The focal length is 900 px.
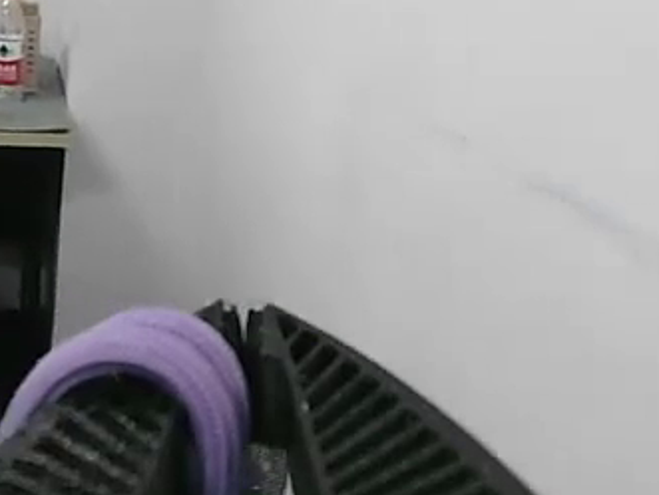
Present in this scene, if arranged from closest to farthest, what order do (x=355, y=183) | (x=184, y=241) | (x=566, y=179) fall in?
(x=566, y=179), (x=355, y=183), (x=184, y=241)

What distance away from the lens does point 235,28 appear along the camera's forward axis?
1437 millimetres

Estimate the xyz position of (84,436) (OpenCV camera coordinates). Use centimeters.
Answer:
(-2.8, 2.1, 10.3)

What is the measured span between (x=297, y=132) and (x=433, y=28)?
0.373 metres

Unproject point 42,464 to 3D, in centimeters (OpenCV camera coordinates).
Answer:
(-3.1, 2.3, 9.7)

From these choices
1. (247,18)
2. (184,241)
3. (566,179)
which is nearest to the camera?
(566,179)

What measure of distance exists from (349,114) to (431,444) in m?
0.983

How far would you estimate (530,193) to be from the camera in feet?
2.486

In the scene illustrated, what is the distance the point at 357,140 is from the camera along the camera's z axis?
1048 mm

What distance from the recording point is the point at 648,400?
2.160 ft

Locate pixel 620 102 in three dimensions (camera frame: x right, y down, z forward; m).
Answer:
(0.210, -0.105, 0.652)

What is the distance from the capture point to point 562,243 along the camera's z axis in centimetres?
72.5

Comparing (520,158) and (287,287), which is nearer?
(520,158)

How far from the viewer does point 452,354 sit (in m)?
0.891

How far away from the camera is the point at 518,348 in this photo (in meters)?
0.791

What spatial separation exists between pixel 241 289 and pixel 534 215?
0.788 m

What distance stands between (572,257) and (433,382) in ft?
0.865

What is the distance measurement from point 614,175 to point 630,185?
0.057ft

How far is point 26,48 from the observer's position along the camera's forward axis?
1.580m

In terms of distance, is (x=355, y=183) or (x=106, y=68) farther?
(x=106, y=68)

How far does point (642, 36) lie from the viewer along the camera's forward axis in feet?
2.056

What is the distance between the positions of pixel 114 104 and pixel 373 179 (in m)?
0.742

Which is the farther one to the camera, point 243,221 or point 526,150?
point 243,221
